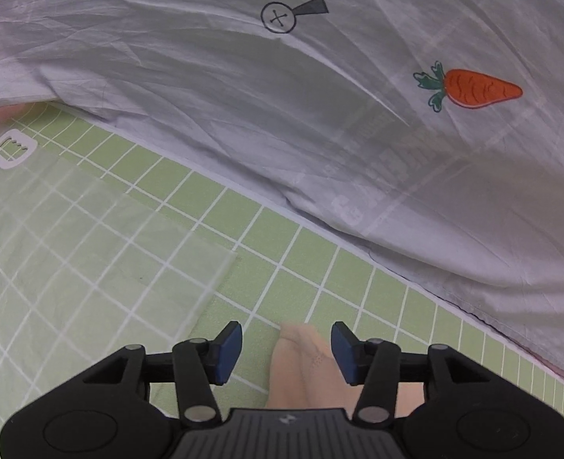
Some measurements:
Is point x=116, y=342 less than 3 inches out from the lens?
No
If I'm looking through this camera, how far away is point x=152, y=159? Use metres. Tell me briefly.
The estimated depth of point x=152, y=159 from the camera is 0.266 metres.
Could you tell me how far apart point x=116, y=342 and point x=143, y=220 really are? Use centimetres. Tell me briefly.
The straight-line distance between point x=116, y=342 and point x=143, y=220 is 10.3 centimetres.
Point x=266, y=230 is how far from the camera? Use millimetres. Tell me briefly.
Looking through the camera, point x=266, y=230 is about 251 millimetres away.
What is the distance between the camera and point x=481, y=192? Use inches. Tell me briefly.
Point x=481, y=192 lies at roughly 7.6 inches from the camera.
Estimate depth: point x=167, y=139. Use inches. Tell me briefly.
Point x=167, y=139 lies at roughly 10.9 inches from the camera.
